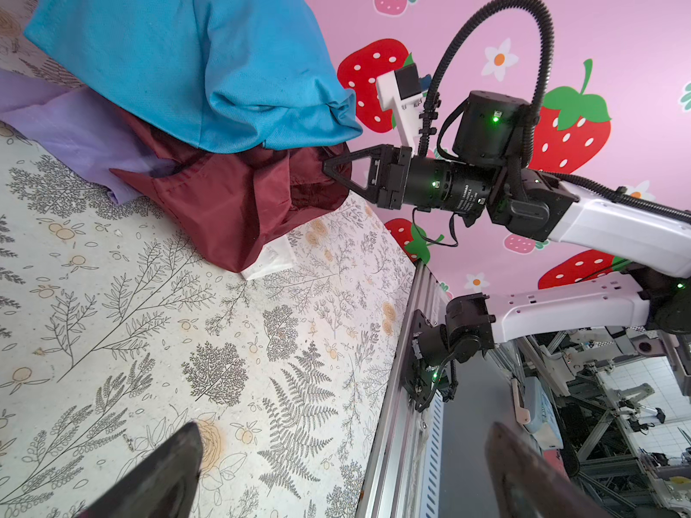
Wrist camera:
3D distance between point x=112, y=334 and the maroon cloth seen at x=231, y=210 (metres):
0.141
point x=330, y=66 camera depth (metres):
0.320
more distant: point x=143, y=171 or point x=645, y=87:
point x=645, y=87
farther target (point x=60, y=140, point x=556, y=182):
point x=556, y=182
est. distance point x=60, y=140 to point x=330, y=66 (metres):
0.260
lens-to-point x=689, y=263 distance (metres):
0.329
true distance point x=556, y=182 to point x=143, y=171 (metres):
0.442
